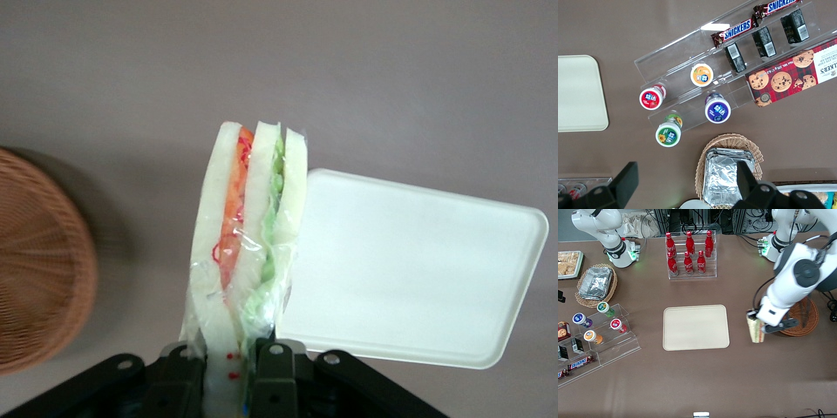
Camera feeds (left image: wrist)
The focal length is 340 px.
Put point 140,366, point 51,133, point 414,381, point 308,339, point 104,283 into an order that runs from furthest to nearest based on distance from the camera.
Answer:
point 414,381, point 308,339, point 104,283, point 51,133, point 140,366

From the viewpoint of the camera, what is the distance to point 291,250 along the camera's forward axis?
0.446 feet

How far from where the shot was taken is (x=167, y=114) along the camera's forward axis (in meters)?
0.414

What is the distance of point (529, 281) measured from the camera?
50.6 cm

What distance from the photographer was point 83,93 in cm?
40.1

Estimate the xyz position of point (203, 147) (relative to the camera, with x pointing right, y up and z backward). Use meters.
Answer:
(-0.098, 0.083, -0.427)

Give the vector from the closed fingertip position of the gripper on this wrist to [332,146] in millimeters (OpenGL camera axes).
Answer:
(79, 140, -276)

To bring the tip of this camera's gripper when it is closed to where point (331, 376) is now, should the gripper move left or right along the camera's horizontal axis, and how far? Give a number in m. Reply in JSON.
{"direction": "right", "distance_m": 0.027}

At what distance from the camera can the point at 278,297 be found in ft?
0.424

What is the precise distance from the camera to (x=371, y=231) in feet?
1.533

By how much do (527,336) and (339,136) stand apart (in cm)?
43.7

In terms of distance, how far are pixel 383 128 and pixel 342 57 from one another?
4.06 inches

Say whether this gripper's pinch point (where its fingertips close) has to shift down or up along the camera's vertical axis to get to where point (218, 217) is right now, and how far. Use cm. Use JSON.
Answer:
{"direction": "up", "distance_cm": 5.1}

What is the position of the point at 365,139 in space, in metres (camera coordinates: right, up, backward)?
(0.110, 0.096, -0.441)

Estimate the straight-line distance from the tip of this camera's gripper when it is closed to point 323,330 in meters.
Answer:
0.361

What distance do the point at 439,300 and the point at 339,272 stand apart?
0.160 meters

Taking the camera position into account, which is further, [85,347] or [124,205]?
[85,347]

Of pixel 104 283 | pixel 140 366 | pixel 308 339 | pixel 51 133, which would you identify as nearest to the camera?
pixel 140 366

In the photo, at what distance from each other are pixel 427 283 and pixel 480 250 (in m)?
0.090

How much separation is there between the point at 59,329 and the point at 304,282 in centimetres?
31.7

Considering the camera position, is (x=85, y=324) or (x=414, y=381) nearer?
(x=85, y=324)

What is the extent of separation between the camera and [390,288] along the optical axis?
19.26 inches

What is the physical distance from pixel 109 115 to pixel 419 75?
38.9 centimetres

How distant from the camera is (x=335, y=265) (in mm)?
474

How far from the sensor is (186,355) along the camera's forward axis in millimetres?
113

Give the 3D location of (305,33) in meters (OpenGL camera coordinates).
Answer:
(0.029, 0.218, -0.406)

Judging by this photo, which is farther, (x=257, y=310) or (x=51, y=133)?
(x=51, y=133)
